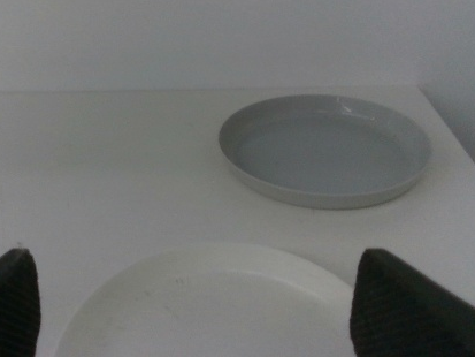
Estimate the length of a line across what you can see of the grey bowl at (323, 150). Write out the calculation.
True size ≈ 18.3 cm
Opposite edges: (222, 152), (430, 152)
Size in the image = 430 − 222 = 208 px
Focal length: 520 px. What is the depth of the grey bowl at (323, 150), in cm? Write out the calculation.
Depth = focal length × true size / size in the image = 520 × 18.3 / 208 = 45.8 cm
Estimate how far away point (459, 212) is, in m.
0.41
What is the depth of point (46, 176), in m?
0.47
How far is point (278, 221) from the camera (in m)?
0.41
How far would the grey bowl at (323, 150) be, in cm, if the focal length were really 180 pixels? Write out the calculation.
Depth = focal length × true size / size in the image = 180 × 18.3 / 208 = 15.8 cm
